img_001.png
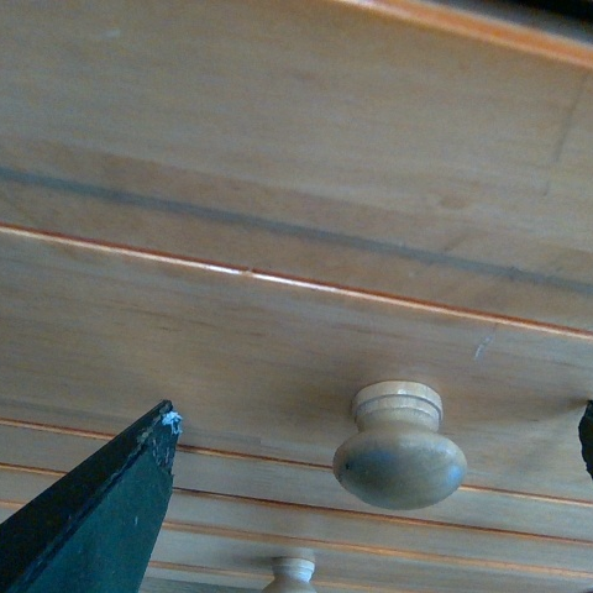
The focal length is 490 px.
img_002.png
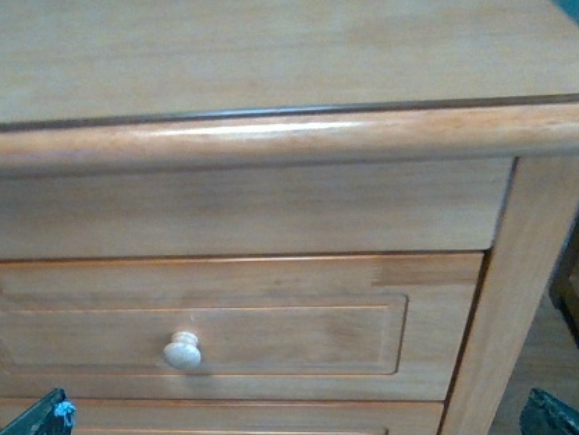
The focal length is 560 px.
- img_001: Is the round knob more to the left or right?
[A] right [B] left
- A
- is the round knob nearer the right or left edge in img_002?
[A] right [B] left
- B
